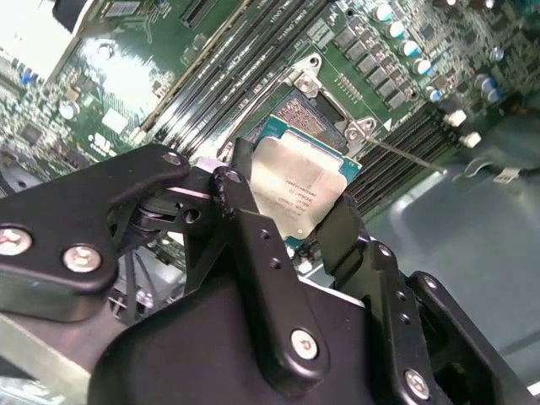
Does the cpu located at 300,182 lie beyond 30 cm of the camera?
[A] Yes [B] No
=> [B] No
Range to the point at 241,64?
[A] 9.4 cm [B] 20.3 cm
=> [B] 20.3 cm
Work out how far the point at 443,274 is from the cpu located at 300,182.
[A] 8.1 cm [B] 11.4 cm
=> [B] 11.4 cm
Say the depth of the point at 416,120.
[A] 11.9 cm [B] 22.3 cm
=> [B] 22.3 cm
